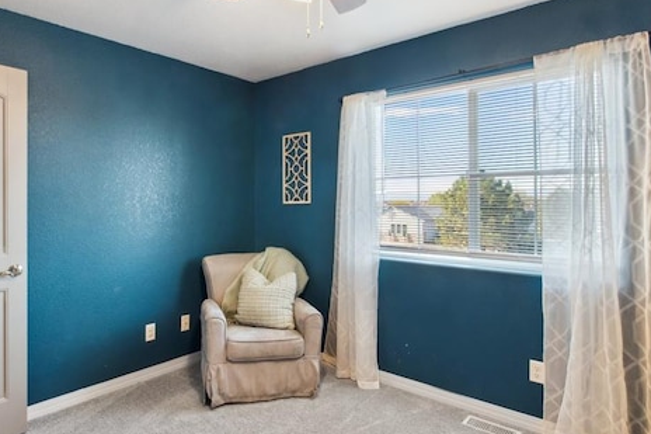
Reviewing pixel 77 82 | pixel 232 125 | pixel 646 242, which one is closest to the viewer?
pixel 646 242

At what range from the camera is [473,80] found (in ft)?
8.69

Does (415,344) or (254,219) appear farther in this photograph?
(254,219)

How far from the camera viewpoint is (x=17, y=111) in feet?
6.75

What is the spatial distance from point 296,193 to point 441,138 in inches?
48.5

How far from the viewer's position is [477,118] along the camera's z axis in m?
2.67

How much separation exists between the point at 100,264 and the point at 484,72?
2.72 meters

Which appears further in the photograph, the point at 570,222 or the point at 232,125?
the point at 232,125

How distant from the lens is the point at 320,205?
333 centimetres

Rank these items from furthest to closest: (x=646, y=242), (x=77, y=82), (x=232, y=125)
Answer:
(x=232, y=125) > (x=77, y=82) > (x=646, y=242)

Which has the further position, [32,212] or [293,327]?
[293,327]

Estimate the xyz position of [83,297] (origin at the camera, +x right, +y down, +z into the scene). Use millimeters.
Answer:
(-1568, 516, 2564)

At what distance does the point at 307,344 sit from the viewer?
2.67 meters

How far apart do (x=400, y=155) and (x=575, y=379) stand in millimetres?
1610

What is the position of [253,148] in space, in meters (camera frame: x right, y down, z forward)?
(-0.67, -0.63, 3.73)

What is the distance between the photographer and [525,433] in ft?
7.98

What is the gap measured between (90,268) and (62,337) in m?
0.44

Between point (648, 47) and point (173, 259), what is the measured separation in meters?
3.07

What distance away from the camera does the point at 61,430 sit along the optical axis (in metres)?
2.20

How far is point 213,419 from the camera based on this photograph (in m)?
2.40

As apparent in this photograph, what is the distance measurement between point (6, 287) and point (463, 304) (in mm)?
2607

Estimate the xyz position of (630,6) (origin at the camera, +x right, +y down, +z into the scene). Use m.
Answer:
(1.47, -1.03, 2.17)

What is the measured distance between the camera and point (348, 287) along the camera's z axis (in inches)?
119
